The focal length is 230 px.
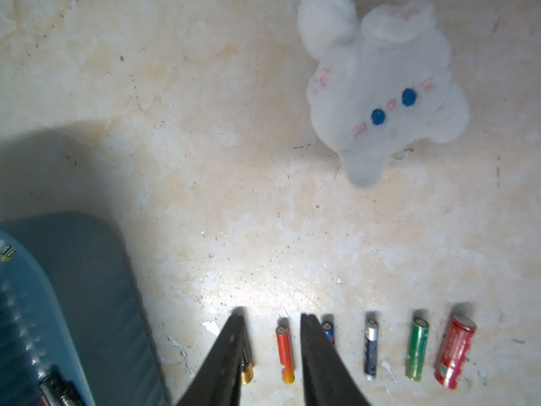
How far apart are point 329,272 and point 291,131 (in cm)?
10.0

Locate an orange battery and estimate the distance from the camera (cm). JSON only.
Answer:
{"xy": [284, 352], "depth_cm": 18.0}

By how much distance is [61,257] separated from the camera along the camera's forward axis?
0.135 metres

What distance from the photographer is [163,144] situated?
0.553ft

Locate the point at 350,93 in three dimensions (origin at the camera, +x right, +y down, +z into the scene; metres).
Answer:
(0.039, -0.050, 0.112)

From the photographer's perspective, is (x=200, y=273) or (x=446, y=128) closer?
(x=446, y=128)

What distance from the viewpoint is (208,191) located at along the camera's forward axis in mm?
172

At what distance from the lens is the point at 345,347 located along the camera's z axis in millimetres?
183

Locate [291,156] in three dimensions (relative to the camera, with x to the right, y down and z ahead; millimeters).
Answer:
(15, -30, 160)

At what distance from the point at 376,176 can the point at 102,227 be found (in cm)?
20.5

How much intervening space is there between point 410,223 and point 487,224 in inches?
1.81

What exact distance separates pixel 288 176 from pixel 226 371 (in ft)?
0.391

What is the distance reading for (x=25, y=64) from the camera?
0.168m

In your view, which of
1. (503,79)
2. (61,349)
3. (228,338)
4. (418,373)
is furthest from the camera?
(61,349)

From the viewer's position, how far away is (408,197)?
15.7 cm

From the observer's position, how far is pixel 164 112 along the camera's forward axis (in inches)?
6.45

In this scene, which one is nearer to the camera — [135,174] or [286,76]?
[286,76]

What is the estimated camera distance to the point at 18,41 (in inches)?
6.50
